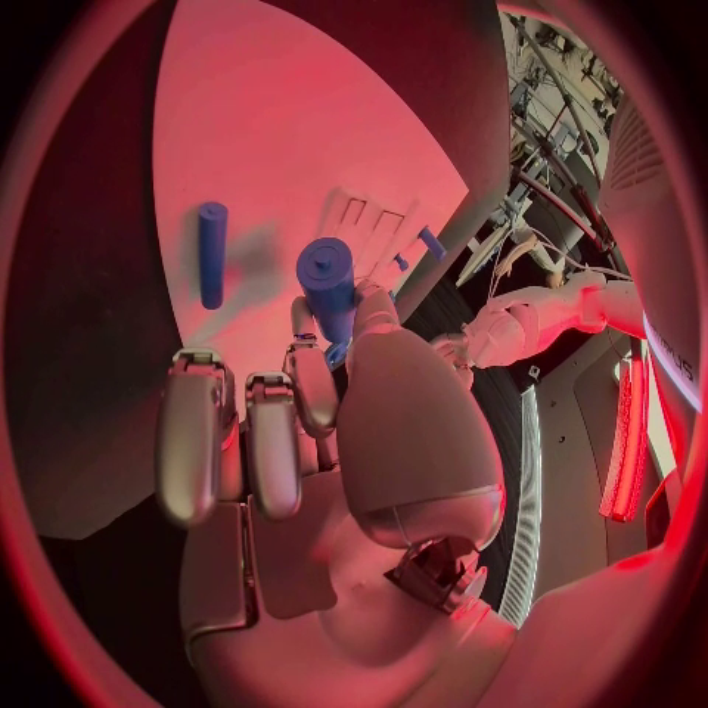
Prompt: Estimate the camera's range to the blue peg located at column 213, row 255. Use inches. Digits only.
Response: 3.2

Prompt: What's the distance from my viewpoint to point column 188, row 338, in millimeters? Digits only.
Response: 119

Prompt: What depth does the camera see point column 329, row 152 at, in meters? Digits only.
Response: 0.098

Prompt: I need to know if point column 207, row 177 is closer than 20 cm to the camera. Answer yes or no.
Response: Yes.

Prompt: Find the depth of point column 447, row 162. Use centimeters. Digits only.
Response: 17.5

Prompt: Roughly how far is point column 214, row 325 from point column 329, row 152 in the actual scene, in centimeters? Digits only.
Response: 12.8

